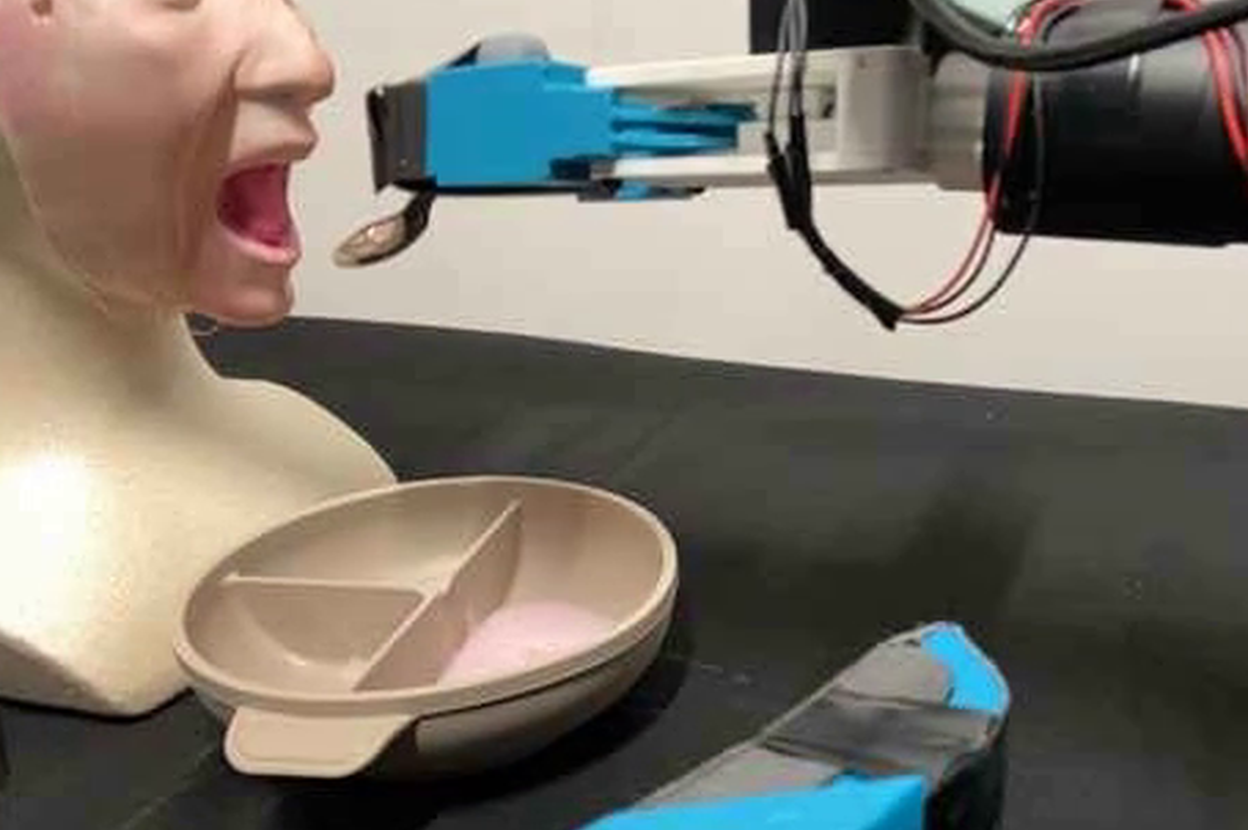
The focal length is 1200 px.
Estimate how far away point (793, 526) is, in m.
0.54
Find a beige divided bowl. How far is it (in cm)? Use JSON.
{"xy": [322, 636], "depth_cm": 42.3}
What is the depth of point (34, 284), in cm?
43.6
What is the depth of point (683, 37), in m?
0.70
